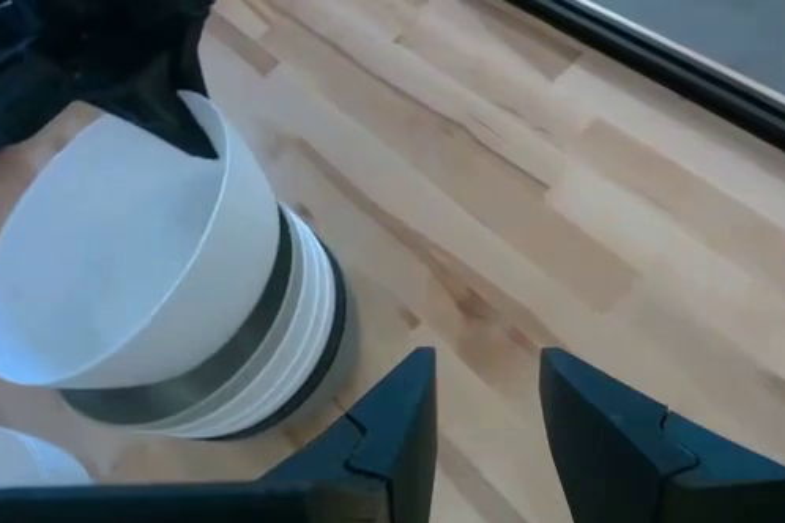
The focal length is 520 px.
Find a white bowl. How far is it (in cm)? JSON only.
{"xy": [133, 254], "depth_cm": 30.1}
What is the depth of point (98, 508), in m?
0.033
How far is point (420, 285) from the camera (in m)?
0.402
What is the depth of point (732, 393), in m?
0.325
